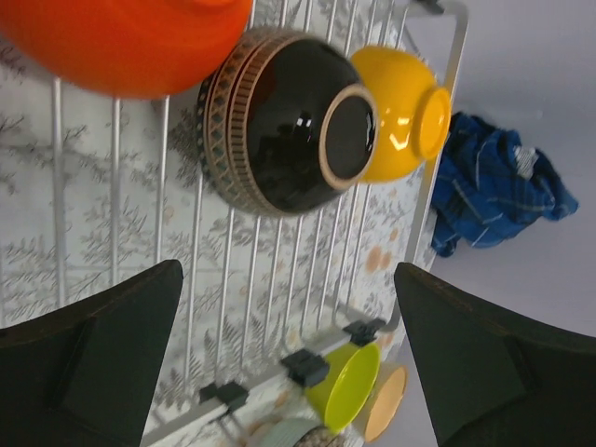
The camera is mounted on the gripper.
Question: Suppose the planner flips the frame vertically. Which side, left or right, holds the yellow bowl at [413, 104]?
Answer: right

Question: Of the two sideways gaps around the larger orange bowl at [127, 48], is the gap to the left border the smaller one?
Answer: yes

